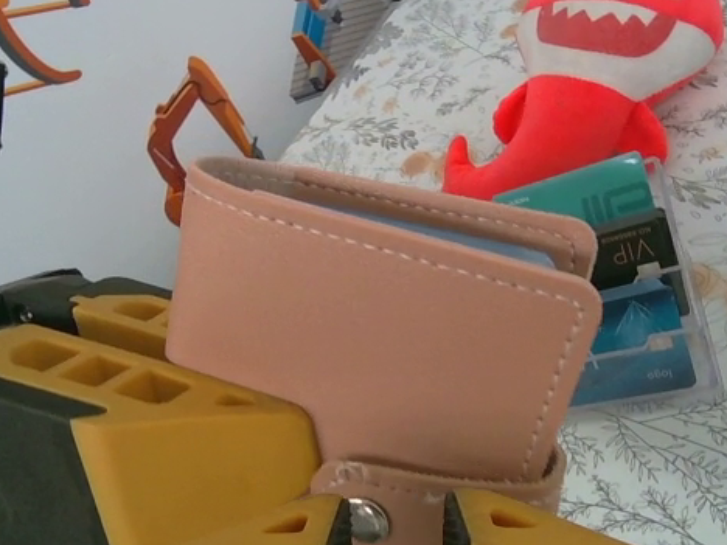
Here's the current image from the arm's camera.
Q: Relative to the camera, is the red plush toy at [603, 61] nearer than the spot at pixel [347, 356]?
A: no
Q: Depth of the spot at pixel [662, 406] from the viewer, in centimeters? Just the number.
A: 31.2
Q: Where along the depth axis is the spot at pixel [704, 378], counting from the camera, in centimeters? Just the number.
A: 29.5
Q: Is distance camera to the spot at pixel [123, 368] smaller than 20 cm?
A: yes
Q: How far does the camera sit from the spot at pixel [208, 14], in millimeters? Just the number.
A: 672
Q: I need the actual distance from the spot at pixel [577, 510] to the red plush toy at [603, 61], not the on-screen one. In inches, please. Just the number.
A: 10.5
